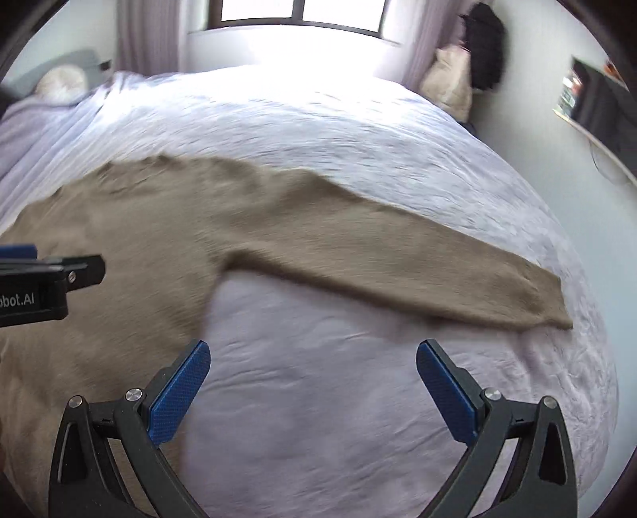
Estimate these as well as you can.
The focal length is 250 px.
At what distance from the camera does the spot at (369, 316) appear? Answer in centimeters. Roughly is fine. ~17 cm
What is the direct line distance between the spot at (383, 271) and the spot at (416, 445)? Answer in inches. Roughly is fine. ~5 in
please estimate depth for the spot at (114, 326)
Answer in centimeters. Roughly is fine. ~14 cm
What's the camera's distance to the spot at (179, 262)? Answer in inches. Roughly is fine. ~7 in
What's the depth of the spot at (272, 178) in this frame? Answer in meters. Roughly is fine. ~0.27 m
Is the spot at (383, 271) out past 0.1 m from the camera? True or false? True
